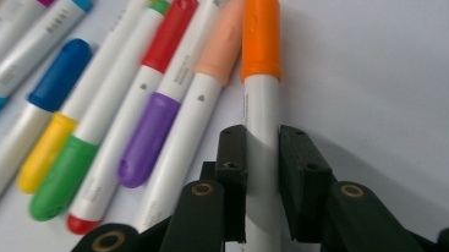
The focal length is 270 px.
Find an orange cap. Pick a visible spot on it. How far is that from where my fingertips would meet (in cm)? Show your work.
Where the fingertips would meet: pixel (255, 142), depth ≈ 11.2 cm
Orange cap: pixel (261, 36), depth ≈ 9.9 cm
Forward = object depth - fingertip depth = 9.9 - 11.2 = -1.3 cm
Right of the fingertips ≈ 0.1 cm
Down from the fingertips ≈ -4.1 cm
Distance = √(forward² + right² + down²) = √((-1.3)² + 0.1² + (-4.1)²) = 4.3 cm
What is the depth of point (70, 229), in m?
0.132
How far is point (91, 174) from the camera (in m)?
0.135
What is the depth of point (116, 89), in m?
0.144
